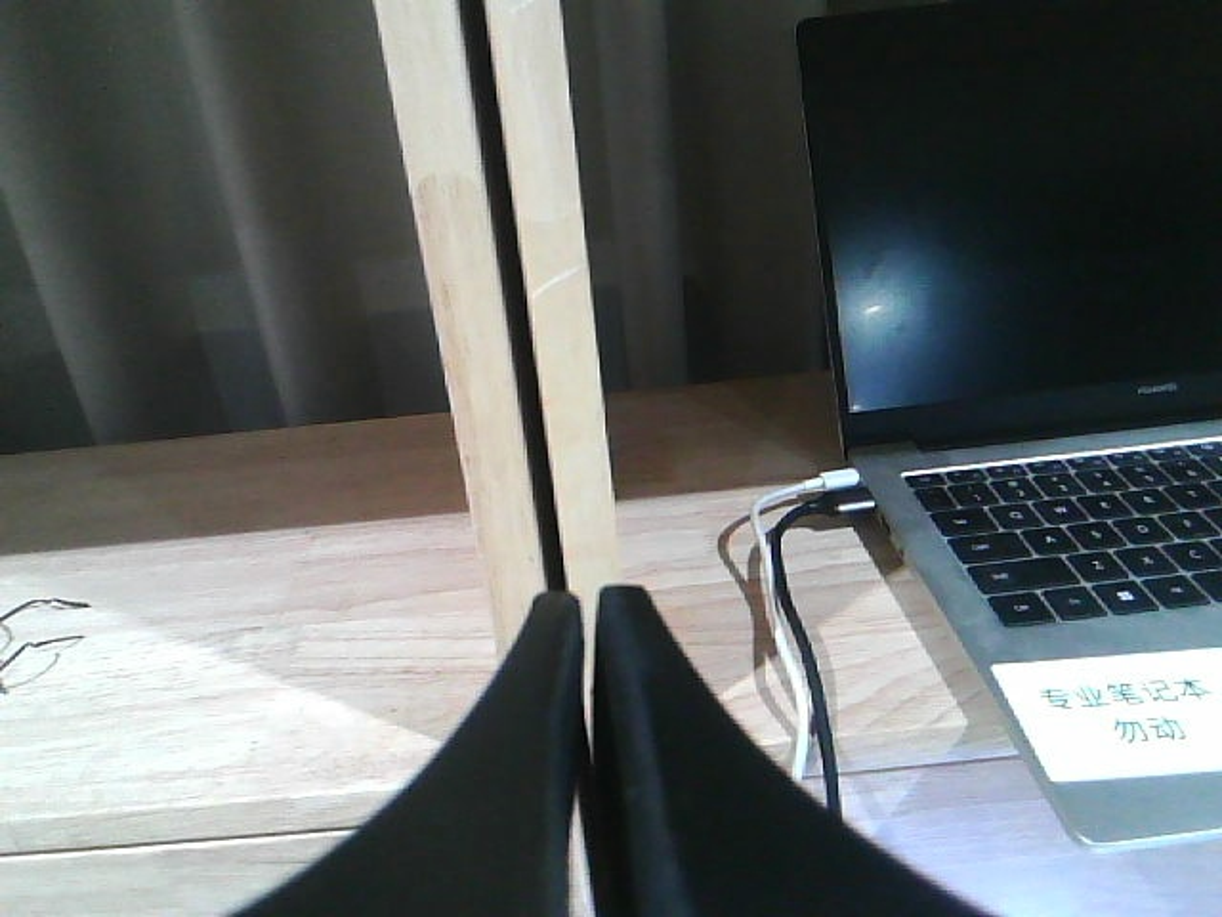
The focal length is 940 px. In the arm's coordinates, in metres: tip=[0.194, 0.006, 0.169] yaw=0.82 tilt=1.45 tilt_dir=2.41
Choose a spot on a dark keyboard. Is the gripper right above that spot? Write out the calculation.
Dark keyboard: at (1100, 533)
Spot straight below the gripper: below the picture
Error right in the picture ~ 0.190 m
Error up in the picture ~ 0.223 m
Picture right, in the arm's axes = (cos(yaw), sin(yaw)) = (cos(0.82), sin(0.82)) = (0.682, 0.731)
Picture up, in the arm's axes = (-sin(yaw), cos(yaw)) = (-0.731, 0.682)
Move = error right * picture right + error up * picture up = 0.190 * (0.682, 0.731) + 0.223 * (-0.731, 0.682) = (-0.033, 0.291) m
Target = tip + move = (0.194, 0.006) + (-0.033, 0.291) = (0.161, 0.297) m
Distance to move = sqrt((-0.033)**2 + 0.291**2) = 0.293 m
Lined up (within 0.02 m)? 0.293 >= 0.02, so no
